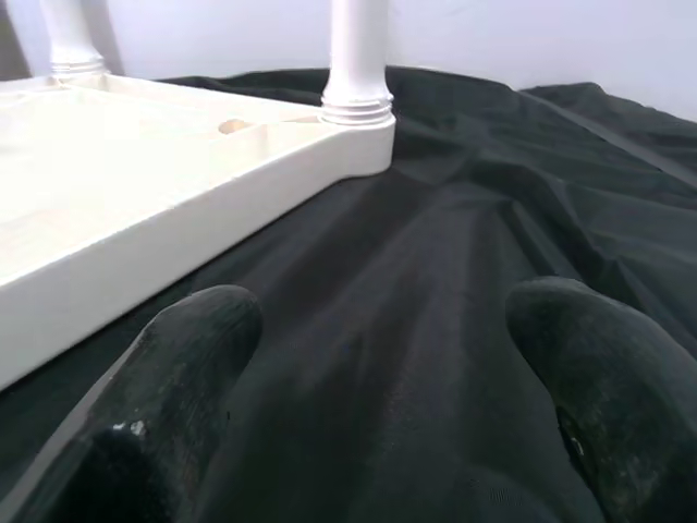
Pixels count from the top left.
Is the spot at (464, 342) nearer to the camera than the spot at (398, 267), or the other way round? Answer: The spot at (464, 342) sits closer.
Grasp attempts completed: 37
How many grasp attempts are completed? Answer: 37 grasp attempts
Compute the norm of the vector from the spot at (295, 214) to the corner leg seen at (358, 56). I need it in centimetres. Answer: It's about 11.3 cm.
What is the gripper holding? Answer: Nothing
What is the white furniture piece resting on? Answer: A black cloth
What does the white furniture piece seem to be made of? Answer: It seems to be made of white plastic.
